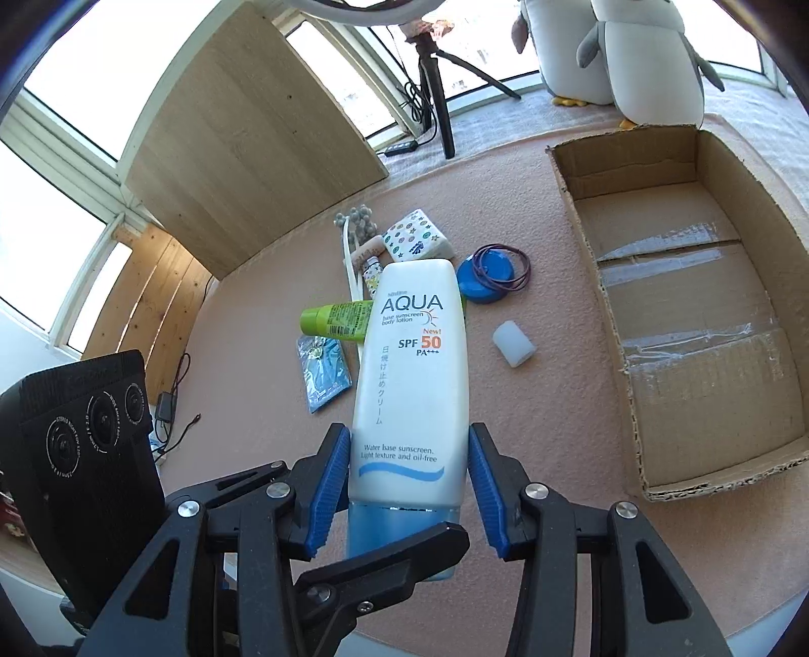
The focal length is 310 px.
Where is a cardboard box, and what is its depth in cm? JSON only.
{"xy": [667, 256], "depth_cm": 16.9}
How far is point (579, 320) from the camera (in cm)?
20.1
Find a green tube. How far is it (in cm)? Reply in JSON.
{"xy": [335, 320], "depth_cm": 28.1}
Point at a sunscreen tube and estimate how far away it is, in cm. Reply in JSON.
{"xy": [411, 409], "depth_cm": 11.3}
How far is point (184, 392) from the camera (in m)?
0.564
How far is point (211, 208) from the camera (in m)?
0.520
